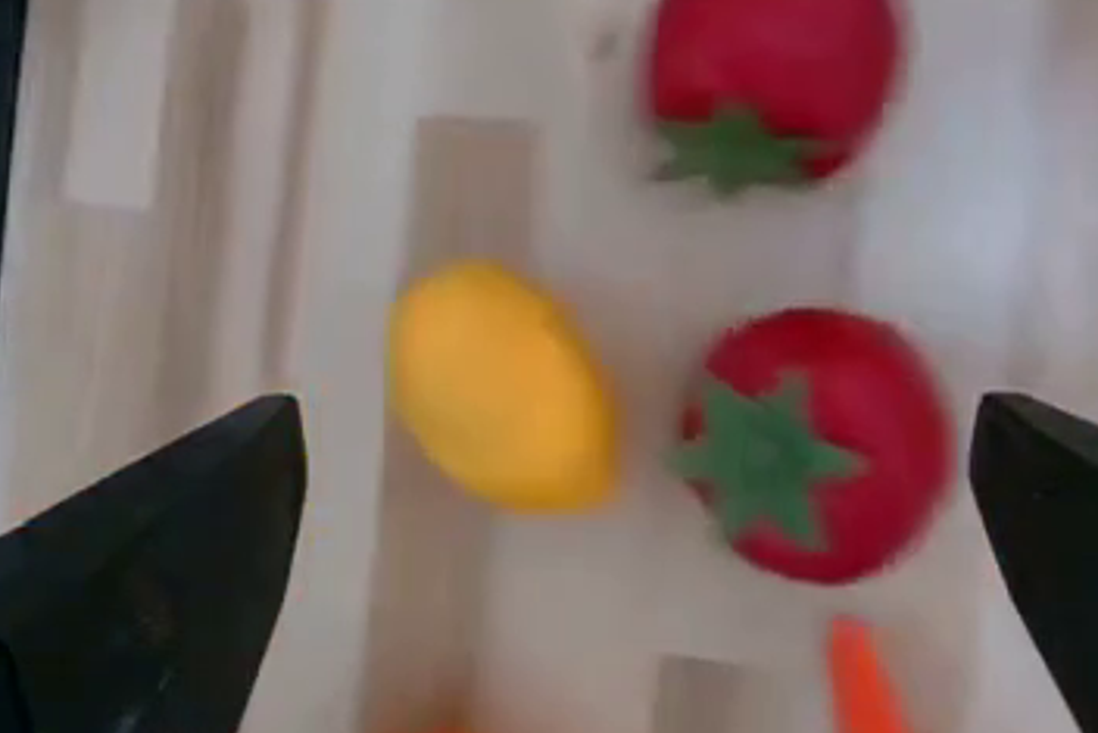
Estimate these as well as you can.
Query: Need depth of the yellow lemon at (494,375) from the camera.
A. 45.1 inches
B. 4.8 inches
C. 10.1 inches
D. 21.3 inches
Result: C.
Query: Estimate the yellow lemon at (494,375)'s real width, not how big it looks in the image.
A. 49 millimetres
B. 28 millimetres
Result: A.
